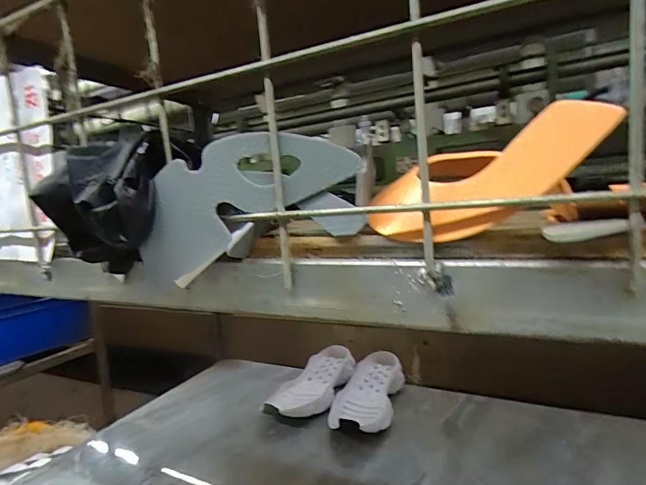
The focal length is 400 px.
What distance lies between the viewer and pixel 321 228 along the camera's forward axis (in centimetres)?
18.4

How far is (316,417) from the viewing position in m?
0.75

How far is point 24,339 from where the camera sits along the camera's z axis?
1.32 metres

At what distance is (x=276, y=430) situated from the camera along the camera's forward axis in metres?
0.71

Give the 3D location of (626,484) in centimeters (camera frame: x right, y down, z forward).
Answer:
(40.9, 32.6, 54.3)

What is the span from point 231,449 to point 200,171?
2.079 feet

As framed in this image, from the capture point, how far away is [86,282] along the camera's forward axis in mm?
270

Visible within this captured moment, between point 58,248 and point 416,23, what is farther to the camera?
point 58,248

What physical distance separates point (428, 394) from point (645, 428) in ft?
1.14

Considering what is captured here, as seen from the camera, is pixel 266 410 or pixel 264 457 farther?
pixel 266 410

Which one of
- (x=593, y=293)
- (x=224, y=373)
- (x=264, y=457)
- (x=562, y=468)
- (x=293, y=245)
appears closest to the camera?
(x=593, y=293)

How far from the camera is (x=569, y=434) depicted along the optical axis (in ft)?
2.15

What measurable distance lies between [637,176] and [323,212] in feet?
0.37

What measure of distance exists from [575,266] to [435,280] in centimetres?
4.9

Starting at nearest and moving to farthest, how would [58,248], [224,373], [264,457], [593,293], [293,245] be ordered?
[593,293], [293,245], [58,248], [264,457], [224,373]

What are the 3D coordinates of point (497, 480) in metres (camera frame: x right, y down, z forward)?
(0.247, 0.337, 0.570)

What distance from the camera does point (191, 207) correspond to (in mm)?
196

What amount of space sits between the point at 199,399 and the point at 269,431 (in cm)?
23.4

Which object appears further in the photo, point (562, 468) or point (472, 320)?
point (562, 468)

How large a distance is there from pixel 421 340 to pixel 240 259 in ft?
4.64

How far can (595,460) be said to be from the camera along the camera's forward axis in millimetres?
589

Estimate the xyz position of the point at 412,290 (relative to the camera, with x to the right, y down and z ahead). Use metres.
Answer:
(0.038, 0.020, 0.169)

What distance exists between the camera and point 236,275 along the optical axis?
8.24 inches
